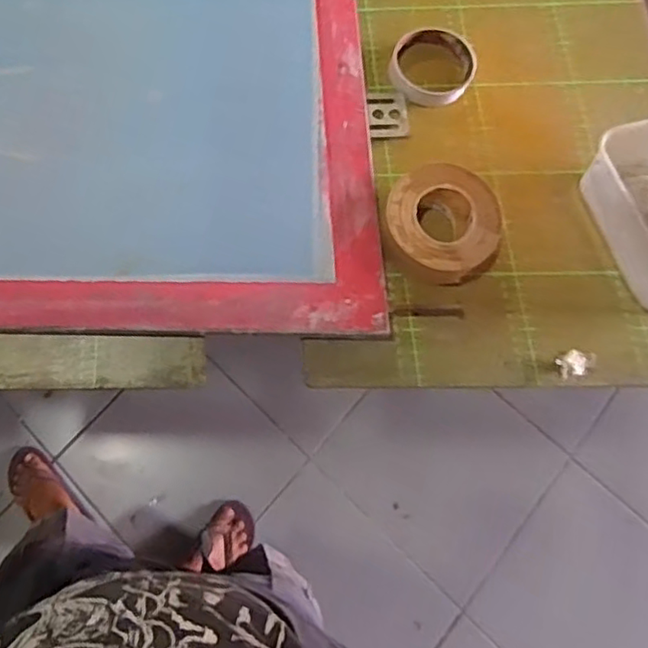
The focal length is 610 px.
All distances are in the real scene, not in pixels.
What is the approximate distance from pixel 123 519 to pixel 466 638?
0.728 metres

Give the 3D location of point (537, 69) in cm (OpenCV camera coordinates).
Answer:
(22.1, -27.4, 66.8)

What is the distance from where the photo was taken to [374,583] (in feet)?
4.805

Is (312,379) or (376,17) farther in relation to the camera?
(376,17)

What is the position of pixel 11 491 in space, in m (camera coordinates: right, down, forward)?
(-0.687, 0.363, 1.321)

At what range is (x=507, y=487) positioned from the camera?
1604 mm

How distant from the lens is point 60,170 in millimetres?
559

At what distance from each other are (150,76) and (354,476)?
1.074 metres

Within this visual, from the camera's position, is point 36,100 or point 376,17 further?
point 376,17

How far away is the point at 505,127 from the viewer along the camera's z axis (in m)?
0.652

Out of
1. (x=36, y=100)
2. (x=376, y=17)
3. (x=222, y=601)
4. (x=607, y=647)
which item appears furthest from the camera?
(x=607, y=647)

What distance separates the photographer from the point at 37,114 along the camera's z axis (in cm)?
54.9

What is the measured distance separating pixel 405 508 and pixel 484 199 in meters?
1.048

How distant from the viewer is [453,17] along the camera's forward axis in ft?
2.178

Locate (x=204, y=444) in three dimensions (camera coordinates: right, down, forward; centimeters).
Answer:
(-27.5, 25.4, 140.4)

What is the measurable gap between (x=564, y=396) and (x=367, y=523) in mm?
510

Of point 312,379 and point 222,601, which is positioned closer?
point 222,601

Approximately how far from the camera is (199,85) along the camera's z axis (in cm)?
61.3

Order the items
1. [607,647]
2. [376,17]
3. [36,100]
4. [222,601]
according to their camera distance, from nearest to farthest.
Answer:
1. [222,601]
2. [36,100]
3. [376,17]
4. [607,647]

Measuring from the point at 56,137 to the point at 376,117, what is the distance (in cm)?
33.0

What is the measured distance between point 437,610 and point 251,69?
1221 millimetres

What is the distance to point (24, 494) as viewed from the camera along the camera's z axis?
4.317 feet

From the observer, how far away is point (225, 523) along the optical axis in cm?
138.7
